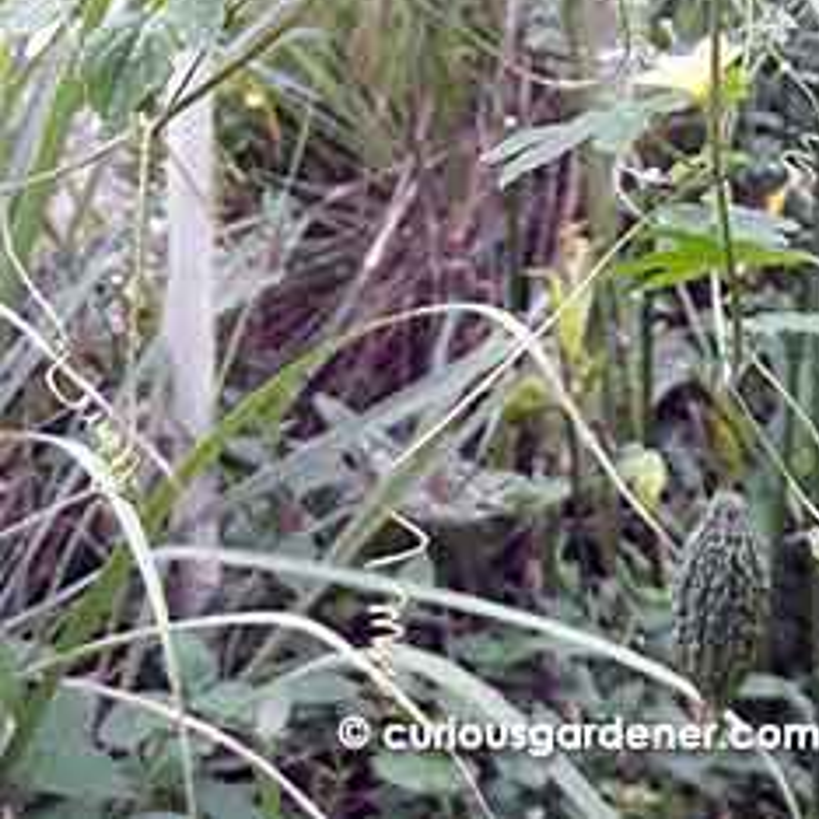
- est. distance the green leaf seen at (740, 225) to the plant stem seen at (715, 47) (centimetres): 21.7
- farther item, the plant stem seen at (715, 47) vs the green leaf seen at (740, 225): green leaf
